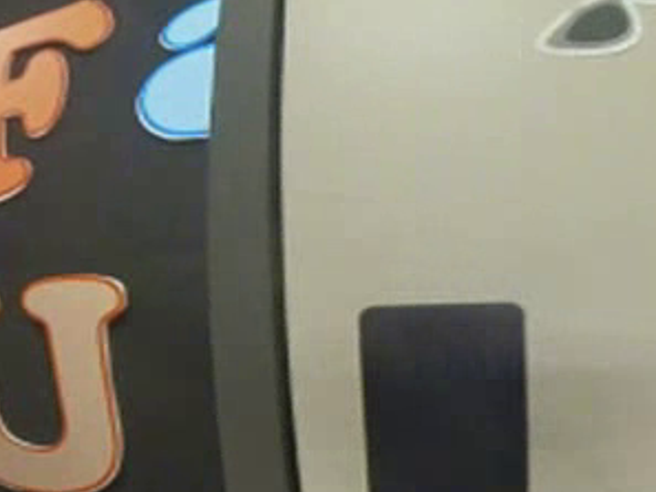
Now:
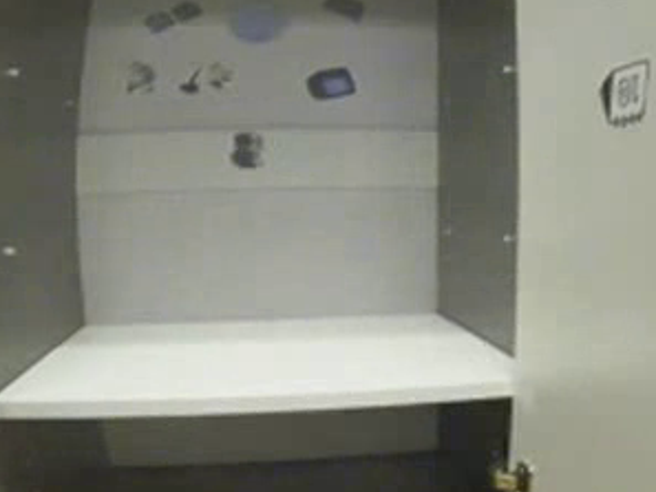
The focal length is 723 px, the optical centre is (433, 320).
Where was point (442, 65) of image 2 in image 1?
out of view
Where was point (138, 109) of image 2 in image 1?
hidden
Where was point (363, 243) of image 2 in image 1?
out of view
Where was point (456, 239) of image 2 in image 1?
out of view
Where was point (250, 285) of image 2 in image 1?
out of view
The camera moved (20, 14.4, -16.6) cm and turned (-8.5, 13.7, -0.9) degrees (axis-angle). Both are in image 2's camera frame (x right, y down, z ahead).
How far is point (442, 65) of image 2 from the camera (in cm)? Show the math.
Same point in image 1: out of view, so can't triangulate
Depth ~ 72.2 cm
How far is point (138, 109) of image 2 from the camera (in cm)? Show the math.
Same point in image 1: hidden, so can't triangulate
Depth ~ 67.8 cm
